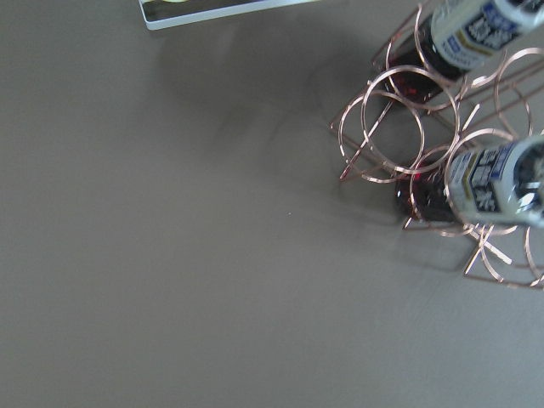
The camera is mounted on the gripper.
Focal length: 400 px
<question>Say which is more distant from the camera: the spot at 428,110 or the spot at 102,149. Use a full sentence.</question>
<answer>Comparing the spot at 428,110 with the spot at 102,149, the object at greater depth is the spot at 428,110.</answer>
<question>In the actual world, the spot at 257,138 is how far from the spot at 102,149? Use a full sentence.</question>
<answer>From the spot at 257,138 to the spot at 102,149 it is 0.159 m.</answer>
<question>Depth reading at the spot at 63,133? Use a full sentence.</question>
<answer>The z-distance from the camera to the spot at 63,133 is 0.394 m.</answer>
